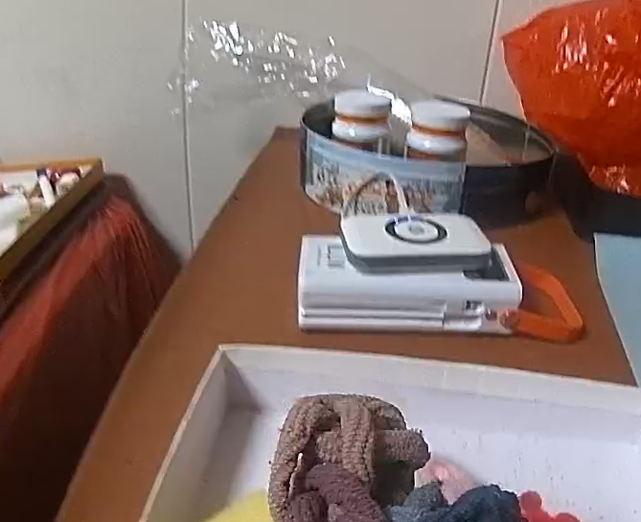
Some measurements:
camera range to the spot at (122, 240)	77 centimeters
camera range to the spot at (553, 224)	56 centimeters
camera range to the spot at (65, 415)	58 centimeters
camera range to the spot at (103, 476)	28 centimeters
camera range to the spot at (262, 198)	58 centimeters
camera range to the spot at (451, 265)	38 centimeters
